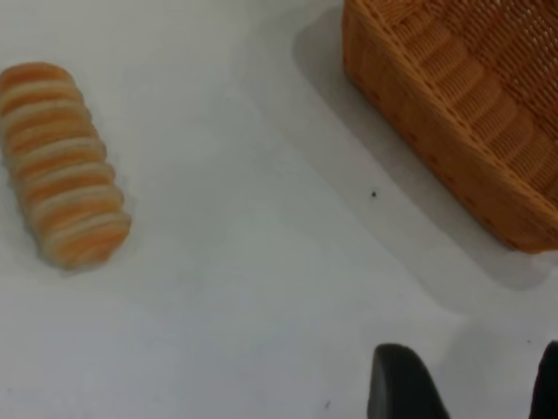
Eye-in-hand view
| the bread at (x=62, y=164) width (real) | 6 centimeters |
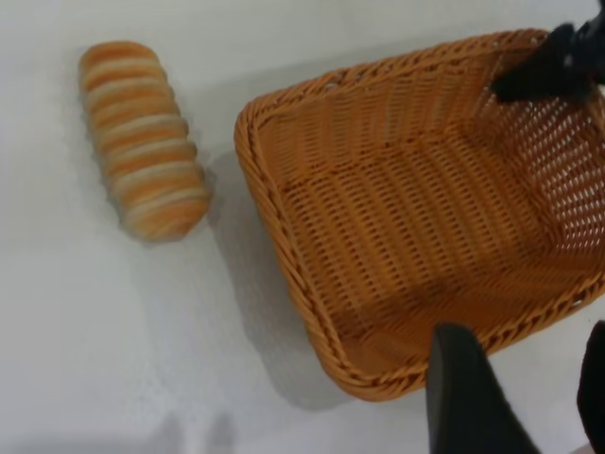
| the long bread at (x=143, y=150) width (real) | 6 centimeters |
